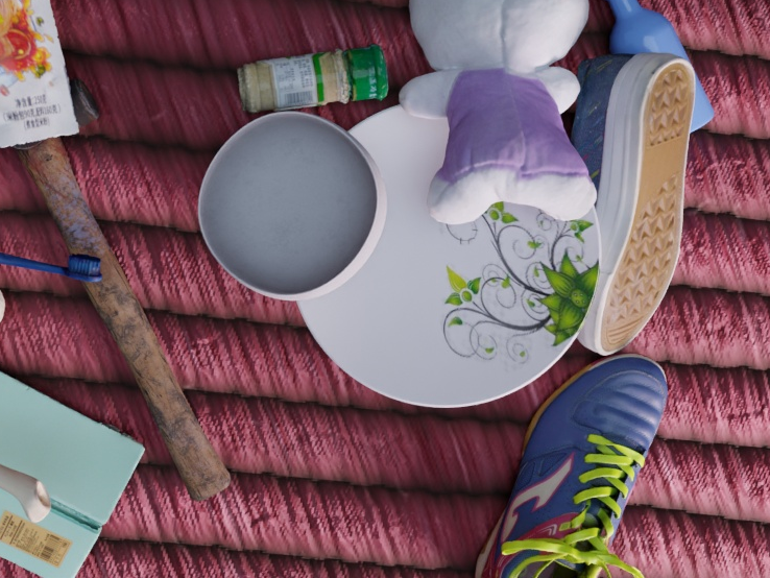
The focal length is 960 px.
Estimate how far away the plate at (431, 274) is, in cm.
72.1
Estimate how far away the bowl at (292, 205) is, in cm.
69.9
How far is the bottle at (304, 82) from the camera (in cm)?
71.3
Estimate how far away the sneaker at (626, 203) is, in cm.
72.5
